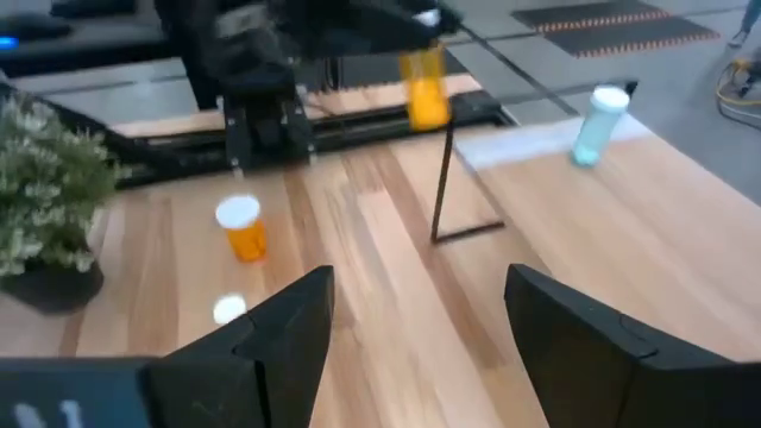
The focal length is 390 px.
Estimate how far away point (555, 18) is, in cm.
359.6
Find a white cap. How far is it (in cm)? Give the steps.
Pixel: (239, 208)
Edges: (215, 212), (259, 212)
Apparent size = 259 − 215 = 44 px
Real size ≈ 4.7 cm
Depth = focal length × real size ÷ apparent size = 390 × 4.7 ÷ 44 = 41.7 cm
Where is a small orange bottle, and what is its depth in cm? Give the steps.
Pixel: (421, 64)
Edges: (420, 51), (430, 129)
Apparent size = √((430 − 420)² + (129 − 51)²) = 79 px
Real size ≈ 4.5 cm
Depth = focal length × real size ÷ apparent size = 390 × 4.5 ÷ 79 = 22.2 cm
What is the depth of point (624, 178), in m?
0.324
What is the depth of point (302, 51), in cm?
22.9
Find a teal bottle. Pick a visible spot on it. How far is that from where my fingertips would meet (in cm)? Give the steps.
Where the fingertips would meet: pixel (424, 282), depth ≈ 10.9 cm
Teal bottle: pixel (609, 102), depth ≈ 29.7 cm
Forward = object depth − fingertip depth = 29.7 − 10.9 = 18.8 cm
Right of the fingertips ≈ 16.2 cm
Down from the fingertips ≈ -10.7 cm
Total distance = √(forward² + right² + down²) = √(18.8² + 16.2² + (-10.7)²) = 27.0 cm
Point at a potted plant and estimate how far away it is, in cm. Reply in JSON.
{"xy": [60, 177], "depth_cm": 30.9}
